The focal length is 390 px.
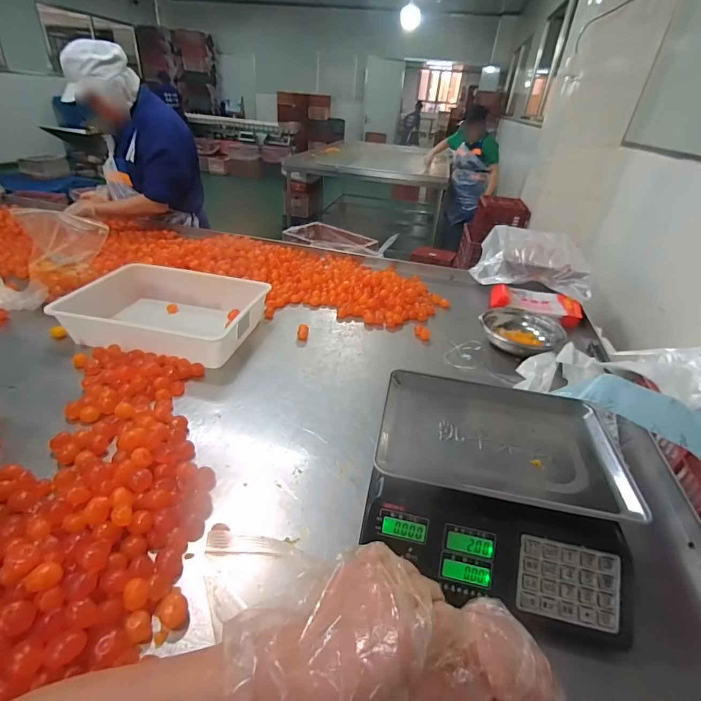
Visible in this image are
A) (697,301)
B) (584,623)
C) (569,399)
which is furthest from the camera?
(697,301)

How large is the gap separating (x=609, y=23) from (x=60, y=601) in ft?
8.851

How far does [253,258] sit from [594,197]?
190.1 centimetres

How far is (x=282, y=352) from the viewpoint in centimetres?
96.2

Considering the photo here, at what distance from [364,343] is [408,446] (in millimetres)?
507

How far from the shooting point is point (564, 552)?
0.485m

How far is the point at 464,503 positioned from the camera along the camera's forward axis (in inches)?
19.83

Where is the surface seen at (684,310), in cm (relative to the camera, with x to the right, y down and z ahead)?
(108.8, -13.0, 127.8)

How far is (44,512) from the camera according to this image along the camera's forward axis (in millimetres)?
529

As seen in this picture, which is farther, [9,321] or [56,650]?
[9,321]

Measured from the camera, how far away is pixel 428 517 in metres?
0.507

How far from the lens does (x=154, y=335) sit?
86.8 centimetres

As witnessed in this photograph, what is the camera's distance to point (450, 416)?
61.7 cm

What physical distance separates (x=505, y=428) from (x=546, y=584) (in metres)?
0.211

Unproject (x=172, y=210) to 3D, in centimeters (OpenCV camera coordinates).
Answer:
(-71.3, -56.1, 156.8)

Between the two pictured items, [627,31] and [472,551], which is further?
[627,31]

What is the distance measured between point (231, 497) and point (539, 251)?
4.442 feet

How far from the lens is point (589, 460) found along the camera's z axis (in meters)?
0.557

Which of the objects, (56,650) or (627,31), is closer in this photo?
(56,650)

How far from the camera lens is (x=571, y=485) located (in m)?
0.521

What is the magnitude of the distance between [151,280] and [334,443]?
0.695 metres

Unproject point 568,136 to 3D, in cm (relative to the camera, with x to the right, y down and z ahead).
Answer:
(115.1, -113.4, 207.7)

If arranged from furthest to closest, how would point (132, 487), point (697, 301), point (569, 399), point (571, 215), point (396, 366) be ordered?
point (571, 215) → point (697, 301) → point (396, 366) → point (569, 399) → point (132, 487)
